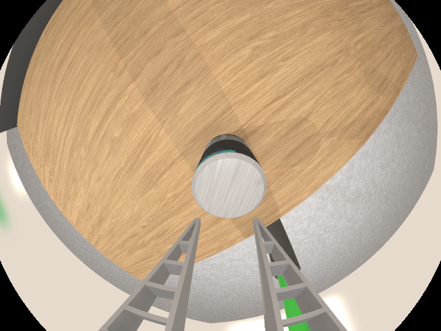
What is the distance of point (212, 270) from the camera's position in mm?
1478

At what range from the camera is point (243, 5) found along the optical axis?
143 millimetres

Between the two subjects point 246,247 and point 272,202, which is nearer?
point 272,202

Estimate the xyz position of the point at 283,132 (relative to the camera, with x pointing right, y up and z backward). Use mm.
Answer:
(103, 54, -225)

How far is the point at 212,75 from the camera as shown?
19.6 centimetres

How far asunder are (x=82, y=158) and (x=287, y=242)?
0.66 meters

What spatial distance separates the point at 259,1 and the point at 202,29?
121mm

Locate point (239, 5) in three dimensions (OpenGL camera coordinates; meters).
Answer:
(0.032, 0.265, -0.144)

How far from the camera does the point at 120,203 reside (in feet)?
0.94

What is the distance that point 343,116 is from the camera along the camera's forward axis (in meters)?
0.21

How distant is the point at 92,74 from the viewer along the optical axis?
18.2 cm

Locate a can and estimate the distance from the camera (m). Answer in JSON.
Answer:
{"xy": [228, 178], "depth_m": 0.134}

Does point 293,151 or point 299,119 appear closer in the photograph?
point 299,119

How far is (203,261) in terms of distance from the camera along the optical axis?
139.8 cm

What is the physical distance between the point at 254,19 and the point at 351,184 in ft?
5.08

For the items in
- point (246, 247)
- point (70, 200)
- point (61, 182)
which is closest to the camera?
point (61, 182)

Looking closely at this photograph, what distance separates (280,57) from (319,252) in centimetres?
214.1

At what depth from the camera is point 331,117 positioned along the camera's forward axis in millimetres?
210
